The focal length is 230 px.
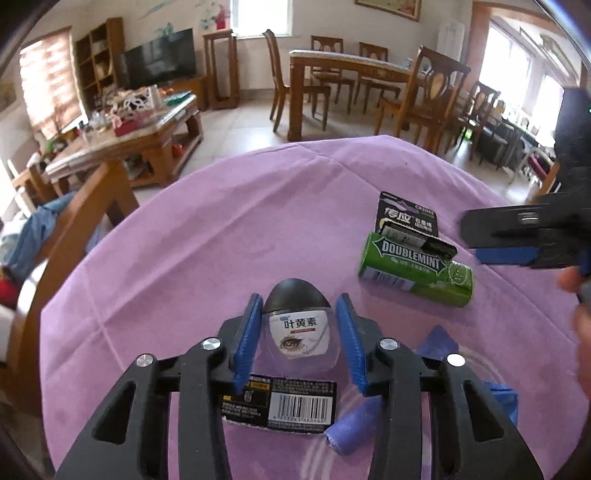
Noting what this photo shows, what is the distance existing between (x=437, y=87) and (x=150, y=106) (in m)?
2.083

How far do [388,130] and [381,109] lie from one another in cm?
43.4

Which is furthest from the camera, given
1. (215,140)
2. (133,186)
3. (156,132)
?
(215,140)

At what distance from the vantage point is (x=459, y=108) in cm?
184.8

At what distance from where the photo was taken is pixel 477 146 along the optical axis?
6.479 ft

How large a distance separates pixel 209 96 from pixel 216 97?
112 millimetres

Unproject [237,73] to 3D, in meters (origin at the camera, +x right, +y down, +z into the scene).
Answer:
(-0.740, -2.169, 2.184)

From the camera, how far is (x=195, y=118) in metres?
1.612

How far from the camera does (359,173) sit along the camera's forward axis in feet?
0.749

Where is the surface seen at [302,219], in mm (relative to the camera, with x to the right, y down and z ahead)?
(4, -22, 183)

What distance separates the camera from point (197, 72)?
6.765 feet

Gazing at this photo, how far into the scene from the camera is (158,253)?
0.155m

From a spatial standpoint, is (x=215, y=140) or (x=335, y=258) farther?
(x=215, y=140)

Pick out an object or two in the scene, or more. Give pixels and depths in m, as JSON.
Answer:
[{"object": "cluttered coffee table", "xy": [121, 129], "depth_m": 1.021}, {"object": "eye-drop bottle", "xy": [298, 333], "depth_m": 0.107}, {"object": "purple tablecloth", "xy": [221, 229], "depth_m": 0.173}]

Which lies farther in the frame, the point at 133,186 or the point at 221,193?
the point at 133,186

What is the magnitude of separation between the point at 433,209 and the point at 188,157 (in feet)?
6.147

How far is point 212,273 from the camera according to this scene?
0.488 feet

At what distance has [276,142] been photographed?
173.8 cm
